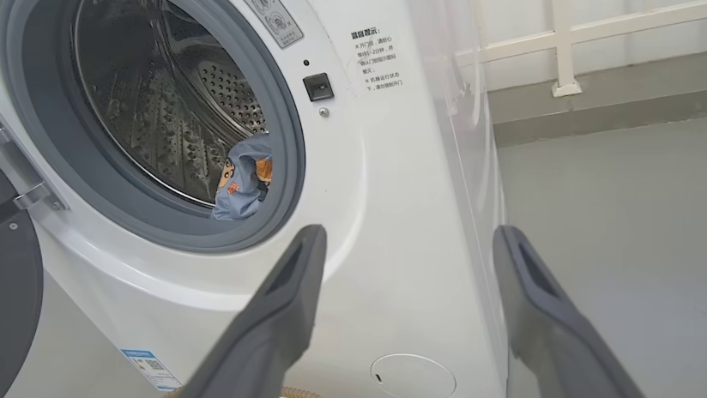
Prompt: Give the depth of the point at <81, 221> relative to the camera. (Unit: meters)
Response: 0.578 meters or so.

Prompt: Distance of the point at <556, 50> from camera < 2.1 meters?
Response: yes

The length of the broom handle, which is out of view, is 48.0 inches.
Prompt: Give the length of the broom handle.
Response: 48.0 inches

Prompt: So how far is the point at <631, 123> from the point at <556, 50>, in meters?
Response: Around 0.260 meters, point to point.

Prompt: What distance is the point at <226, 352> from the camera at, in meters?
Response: I'd estimate 0.073 meters.

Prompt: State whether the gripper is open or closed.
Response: The gripper is open.

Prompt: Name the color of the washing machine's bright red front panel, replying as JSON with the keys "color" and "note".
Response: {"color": "white", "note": "The front panel is white, not bright red."}

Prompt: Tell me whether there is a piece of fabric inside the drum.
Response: Yes, there is.

